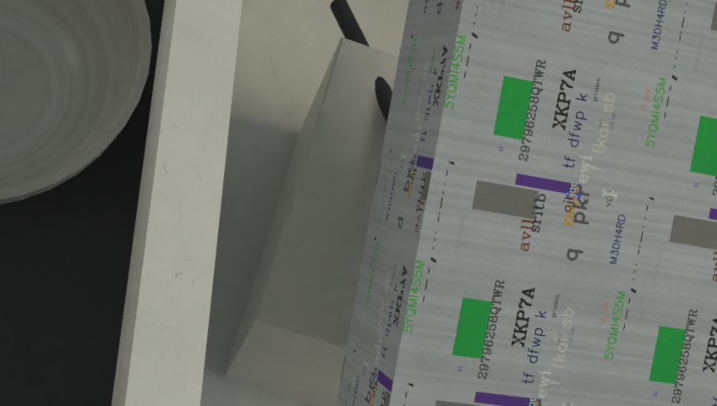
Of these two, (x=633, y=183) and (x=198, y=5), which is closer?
(x=198, y=5)

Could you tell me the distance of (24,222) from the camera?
1.463ft

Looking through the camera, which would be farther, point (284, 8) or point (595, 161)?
point (284, 8)

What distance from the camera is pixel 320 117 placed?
0.395 metres

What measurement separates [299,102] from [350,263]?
123 millimetres

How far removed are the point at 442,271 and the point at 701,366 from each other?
7.1 cm

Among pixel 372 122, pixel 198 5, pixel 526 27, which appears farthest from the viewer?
pixel 372 122

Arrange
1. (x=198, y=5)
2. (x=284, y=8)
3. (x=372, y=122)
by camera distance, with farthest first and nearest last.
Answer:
(x=284, y=8) → (x=372, y=122) → (x=198, y=5)

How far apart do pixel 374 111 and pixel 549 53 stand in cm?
13.4

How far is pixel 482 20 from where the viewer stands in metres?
0.267

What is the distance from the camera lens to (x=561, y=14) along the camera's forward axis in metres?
0.272

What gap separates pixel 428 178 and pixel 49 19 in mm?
249

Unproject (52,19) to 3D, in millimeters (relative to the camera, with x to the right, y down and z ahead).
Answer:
(-118, -71, 467)

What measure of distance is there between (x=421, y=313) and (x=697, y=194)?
0.073 metres

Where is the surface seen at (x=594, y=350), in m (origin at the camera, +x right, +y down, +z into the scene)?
(0.055, 0.034, 0.283)

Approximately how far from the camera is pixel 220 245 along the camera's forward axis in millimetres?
457

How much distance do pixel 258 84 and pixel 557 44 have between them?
0.750 feet

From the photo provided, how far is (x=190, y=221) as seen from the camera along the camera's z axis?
228 mm

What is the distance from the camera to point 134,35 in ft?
1.451

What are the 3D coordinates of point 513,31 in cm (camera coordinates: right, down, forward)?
(3.5, -3.8, 26.9)

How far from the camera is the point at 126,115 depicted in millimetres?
421

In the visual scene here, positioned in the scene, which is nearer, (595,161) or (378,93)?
(595,161)

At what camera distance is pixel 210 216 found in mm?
229
